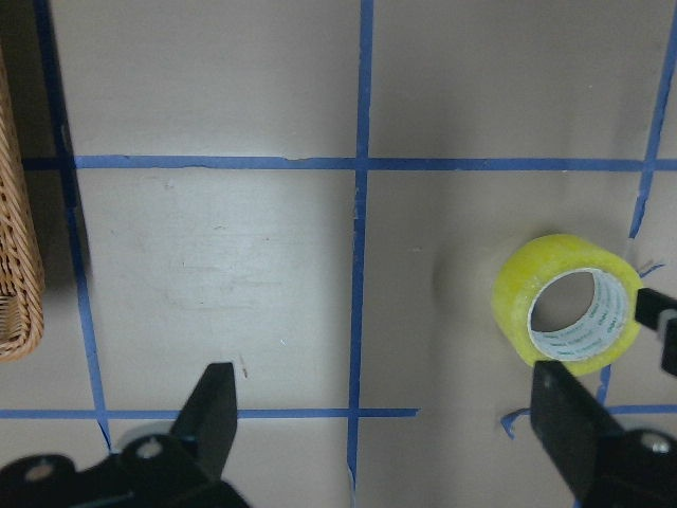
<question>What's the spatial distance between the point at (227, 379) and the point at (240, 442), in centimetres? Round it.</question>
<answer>38</answer>
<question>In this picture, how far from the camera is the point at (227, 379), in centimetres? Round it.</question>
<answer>14</answer>
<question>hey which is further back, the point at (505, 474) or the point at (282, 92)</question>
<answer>point at (505, 474)</answer>
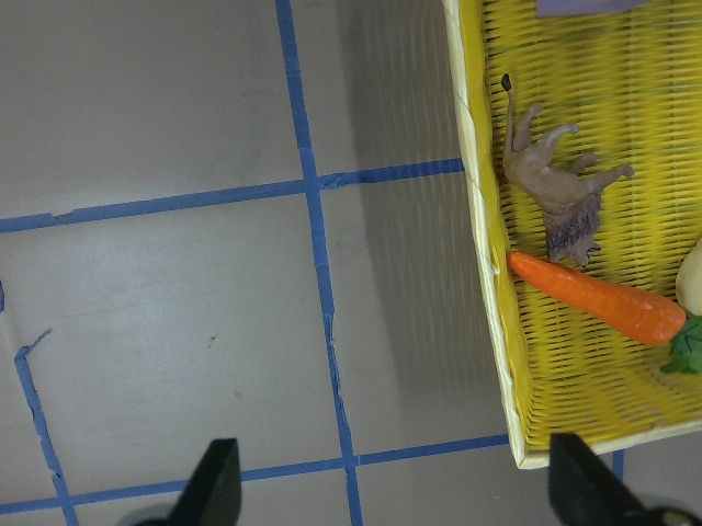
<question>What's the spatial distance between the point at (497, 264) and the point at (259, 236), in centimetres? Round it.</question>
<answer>17</answer>
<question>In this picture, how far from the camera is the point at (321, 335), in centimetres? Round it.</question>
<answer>40</answer>
